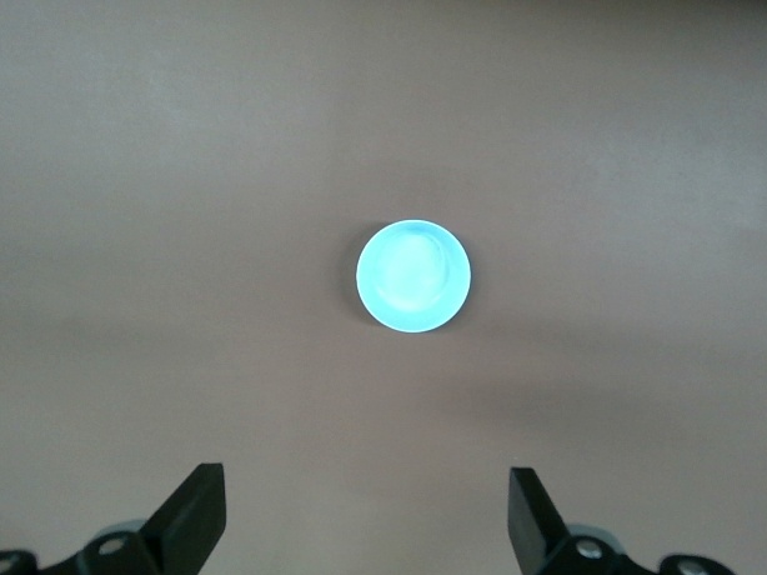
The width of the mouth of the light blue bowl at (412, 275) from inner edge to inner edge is 109 mm.
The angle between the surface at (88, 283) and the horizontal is 0°.
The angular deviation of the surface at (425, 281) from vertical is 88°.
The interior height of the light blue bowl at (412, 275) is 35 mm.
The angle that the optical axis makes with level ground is 80°.
